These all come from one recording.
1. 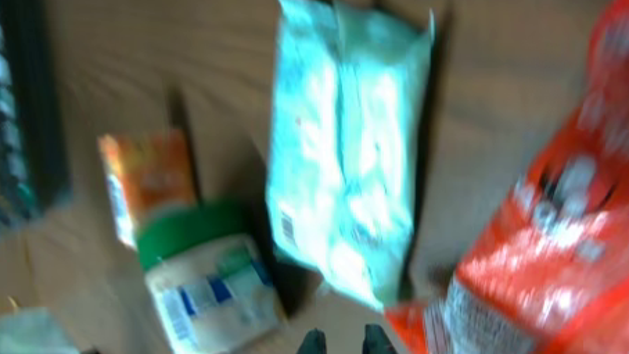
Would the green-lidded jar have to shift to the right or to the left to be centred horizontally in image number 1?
right

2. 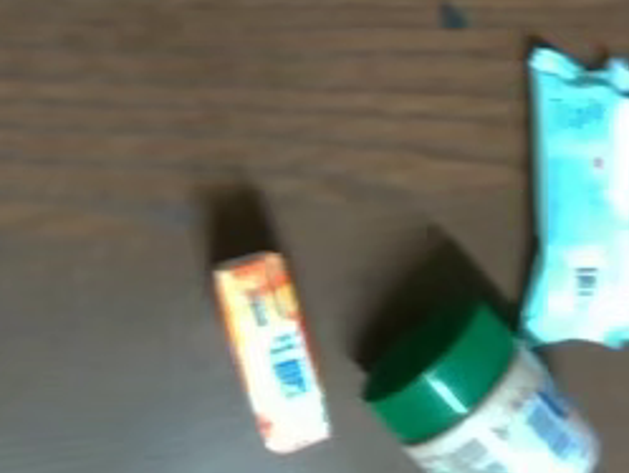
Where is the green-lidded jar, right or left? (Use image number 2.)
right

